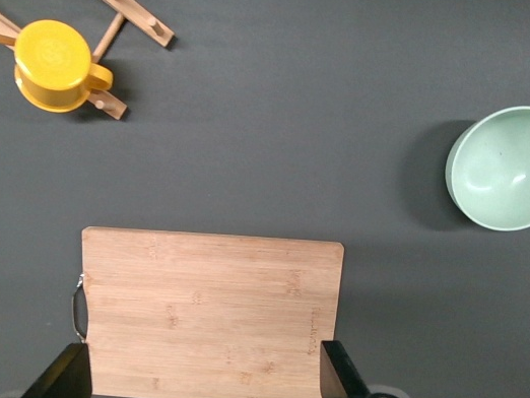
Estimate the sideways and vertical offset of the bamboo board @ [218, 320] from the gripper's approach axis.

In the gripper frame, pointing the fingers straight at the bamboo board @ [218, 320] calls for a shift of 0.7 centimetres left and 10.1 centimetres down.

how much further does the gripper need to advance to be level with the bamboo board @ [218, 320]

The bamboo board @ [218, 320] lies ahead of the gripper tips, along the gripper axis, by 34.3 centimetres.

